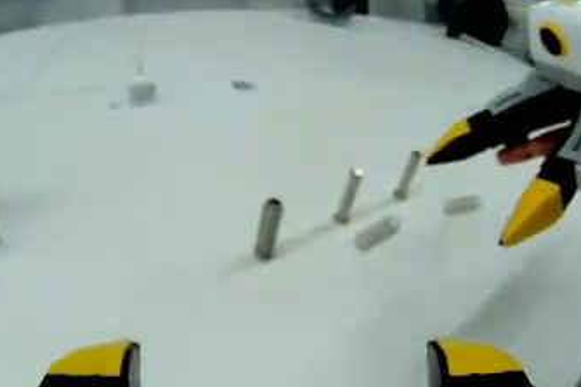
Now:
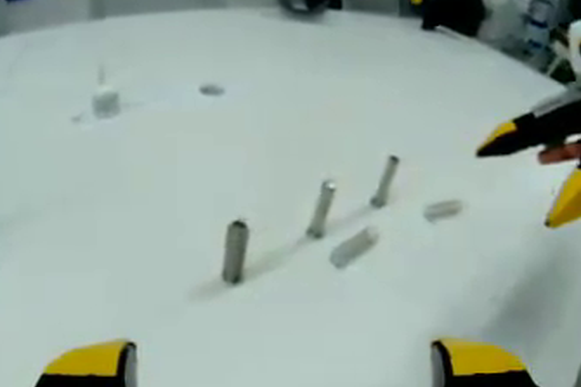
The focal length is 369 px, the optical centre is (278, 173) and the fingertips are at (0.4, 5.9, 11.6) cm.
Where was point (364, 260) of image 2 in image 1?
[386, 246]
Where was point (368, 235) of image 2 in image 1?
[390, 223]
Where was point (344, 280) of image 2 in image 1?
[366, 265]
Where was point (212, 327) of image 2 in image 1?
[241, 300]
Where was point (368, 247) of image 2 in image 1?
[391, 234]
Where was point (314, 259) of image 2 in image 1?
[340, 242]
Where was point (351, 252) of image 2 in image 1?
[374, 238]
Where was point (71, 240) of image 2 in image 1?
[106, 216]
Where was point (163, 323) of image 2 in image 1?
[189, 299]
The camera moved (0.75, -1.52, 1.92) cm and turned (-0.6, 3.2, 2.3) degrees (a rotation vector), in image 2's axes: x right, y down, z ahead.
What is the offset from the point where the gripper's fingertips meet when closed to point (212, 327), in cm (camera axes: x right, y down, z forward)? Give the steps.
In image 1: (241, 300)
Lens distortion: too large to triangulate
Depth by eye: about 24.1 cm
Right of the camera: about -4.6 cm
Down from the camera: about 10.8 cm
Offset = (right, down, depth) - fingertips = (-4.6, 10.8, 24.1) - (0.4, 5.9, 11.6) = (-5.0, 4.9, 12.5) cm
Between the fingers? no
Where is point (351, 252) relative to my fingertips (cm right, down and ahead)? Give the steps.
In image 1: (374, 238)
Lens distortion: small
With the camera's turn undone = (374, 238) rotated by (0.6, -3.2, -2.3) degrees = (355, 230)
Parallax in y = 230 - 252 = -22 px
Pixels from centre = 230 - 173 = 57 px
Depth = (focal length * move down - pixels from centre * move ahead) / parallax = (369 * (-1.52) - 57 * 1.92) / (-22) = (-560.88 - 109.44) / (-22) = -670.32 / (-22) = 30.5 cm
Right of the camera: about 6.2 cm
Down from the camera: about 6.7 cm
Offset = (right, down, depth) - fingertips = (6.2, 6.7, 30.5) - (0.4, 5.9, 11.6) = (5.8, 0.8, 18.9) cm
Between the fingers? no
